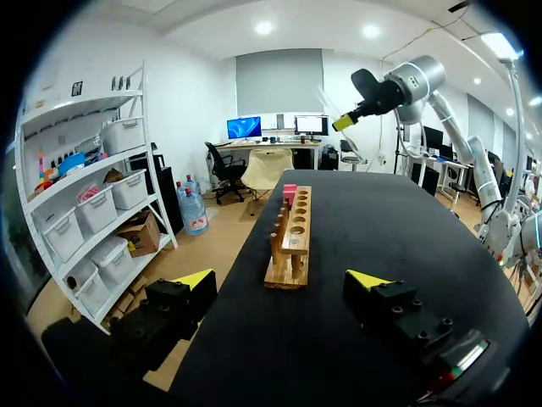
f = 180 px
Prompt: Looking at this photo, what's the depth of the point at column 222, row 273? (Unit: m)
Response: approximately 1.262 meters

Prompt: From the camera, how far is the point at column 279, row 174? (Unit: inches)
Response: approximately 82.2 inches

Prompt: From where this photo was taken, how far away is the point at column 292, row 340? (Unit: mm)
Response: approximately 180 millimeters

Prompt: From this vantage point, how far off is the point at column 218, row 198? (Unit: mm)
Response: approximately 2415 millimeters

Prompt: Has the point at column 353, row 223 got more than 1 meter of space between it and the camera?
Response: no

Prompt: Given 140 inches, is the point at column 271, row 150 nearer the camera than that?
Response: yes

